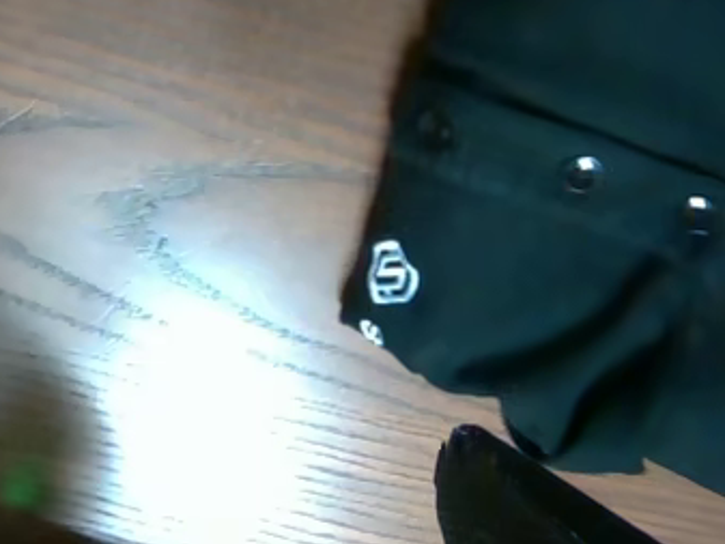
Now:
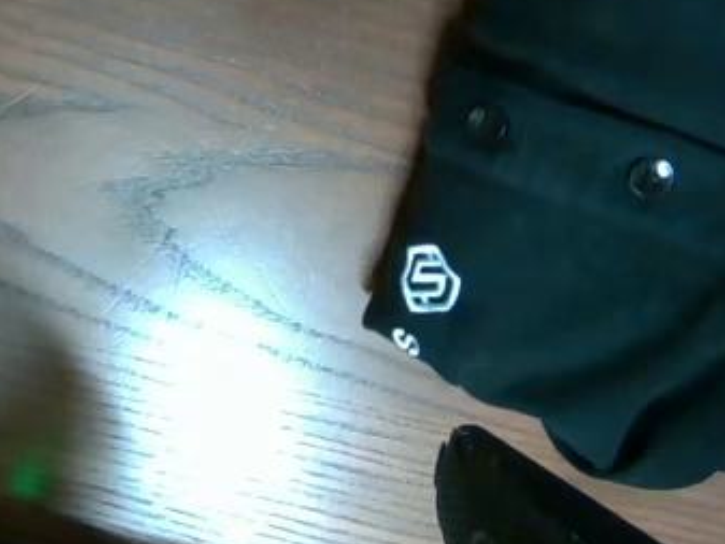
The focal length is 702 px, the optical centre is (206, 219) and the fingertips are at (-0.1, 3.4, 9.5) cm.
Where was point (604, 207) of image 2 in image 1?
[539, 202]
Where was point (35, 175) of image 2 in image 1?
[33, 187]
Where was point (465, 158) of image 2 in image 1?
[416, 158]
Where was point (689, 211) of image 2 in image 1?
[616, 205]
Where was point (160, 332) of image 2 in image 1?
[151, 338]
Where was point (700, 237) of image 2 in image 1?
[626, 228]
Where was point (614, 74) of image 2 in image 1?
[546, 80]
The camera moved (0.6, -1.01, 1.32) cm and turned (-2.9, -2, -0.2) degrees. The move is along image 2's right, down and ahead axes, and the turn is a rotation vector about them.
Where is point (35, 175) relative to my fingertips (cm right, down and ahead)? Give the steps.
In image 1: (33, 187)
Lens distortion: small
With the camera's turn undone = (33, 187) rotated by (2.9, 2, 0.2) degrees = (58, 151)
Parallax in y = 151 - 175 = -24 px
Pixels from centre = 151 - 219 = -68 px
Depth = (focal length * move down - pixels from centre * move ahead) / parallax = (702 * (-1.01) - (-68) * 1.32) / (-24) = (-709.02 - (-89.76)) / (-24) = -619.26 / (-24) = 25.8 cm
Right of the camera = (x - centre x) * depth / focal length = (35 - 206) * 25.8 / 702 = -6.3 cm
Down from the camera = (y - centre y) * depth / focal length = (175 - 219) * 25.8 / 702 = -1.6 cm
Offset = (right, down, depth) - fingertips = (-6.3, -1.6, 25.8) - (-0.1, 3.4, 9.5) = (-6.2, -5.0, 16.3) cm
If I closed now, would that point be between the fingertips? no
